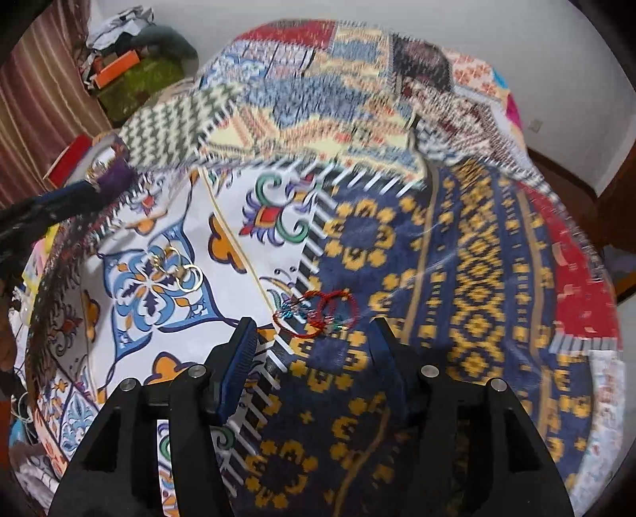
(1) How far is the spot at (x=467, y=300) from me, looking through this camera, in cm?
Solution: 10 cm
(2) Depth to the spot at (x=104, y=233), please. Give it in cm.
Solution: 17 cm
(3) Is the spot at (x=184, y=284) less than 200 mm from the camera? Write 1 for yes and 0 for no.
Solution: 1
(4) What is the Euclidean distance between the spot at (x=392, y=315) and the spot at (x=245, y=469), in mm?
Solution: 114 mm
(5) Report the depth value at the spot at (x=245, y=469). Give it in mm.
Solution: 90 mm
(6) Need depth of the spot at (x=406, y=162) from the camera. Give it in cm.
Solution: 14 cm
